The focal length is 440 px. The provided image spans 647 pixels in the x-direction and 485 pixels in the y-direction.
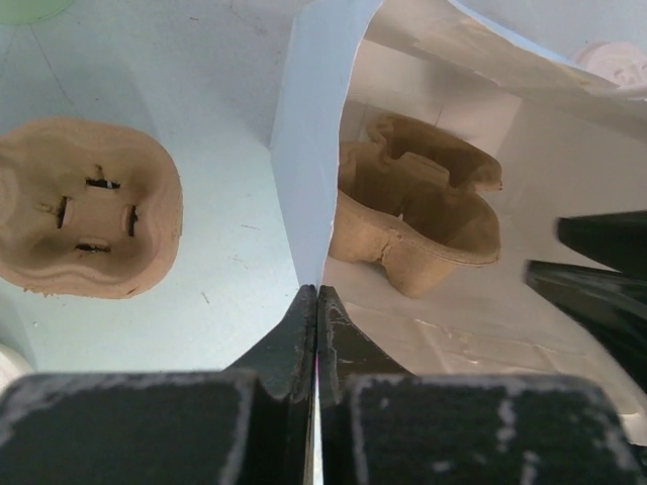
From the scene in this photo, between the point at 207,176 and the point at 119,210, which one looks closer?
the point at 119,210

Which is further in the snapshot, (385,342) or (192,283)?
(192,283)

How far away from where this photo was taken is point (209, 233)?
351 mm

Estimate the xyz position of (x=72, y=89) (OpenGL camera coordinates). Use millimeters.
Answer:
(-195, 119, -334)

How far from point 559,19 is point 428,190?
35.4 cm

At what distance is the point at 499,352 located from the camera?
0.23m

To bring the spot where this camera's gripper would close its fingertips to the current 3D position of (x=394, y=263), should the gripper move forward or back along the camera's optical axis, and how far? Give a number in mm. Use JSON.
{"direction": "forward", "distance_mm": 77}

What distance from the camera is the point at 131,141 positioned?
0.883 feet

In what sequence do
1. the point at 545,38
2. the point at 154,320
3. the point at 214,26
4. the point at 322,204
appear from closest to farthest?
the point at 322,204 < the point at 154,320 < the point at 214,26 < the point at 545,38

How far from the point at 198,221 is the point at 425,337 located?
213 millimetres

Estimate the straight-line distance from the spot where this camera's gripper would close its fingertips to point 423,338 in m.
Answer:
0.09

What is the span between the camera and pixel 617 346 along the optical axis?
0.14 metres

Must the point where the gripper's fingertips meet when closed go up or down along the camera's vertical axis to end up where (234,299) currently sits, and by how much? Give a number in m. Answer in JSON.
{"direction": "down", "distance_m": 0.028}

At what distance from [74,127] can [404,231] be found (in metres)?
0.20

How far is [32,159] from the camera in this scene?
26.4cm

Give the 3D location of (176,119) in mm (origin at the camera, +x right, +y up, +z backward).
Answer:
(-120, 100, -353)

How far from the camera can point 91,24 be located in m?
0.34

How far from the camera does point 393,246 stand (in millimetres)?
221

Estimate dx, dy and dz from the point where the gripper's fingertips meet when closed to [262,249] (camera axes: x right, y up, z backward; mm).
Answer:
(-49, 13, -213)

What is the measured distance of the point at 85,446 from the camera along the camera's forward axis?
30mm

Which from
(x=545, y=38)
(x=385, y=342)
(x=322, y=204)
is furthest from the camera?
(x=545, y=38)

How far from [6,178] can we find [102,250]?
0.07 meters

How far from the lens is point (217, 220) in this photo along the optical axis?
1.162 feet

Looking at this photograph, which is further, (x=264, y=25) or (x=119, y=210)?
(x=264, y=25)

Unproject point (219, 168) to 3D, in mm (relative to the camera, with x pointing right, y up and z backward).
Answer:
(-86, 61, -359)

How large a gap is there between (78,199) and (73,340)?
105 mm

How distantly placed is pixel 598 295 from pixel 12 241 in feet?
0.96
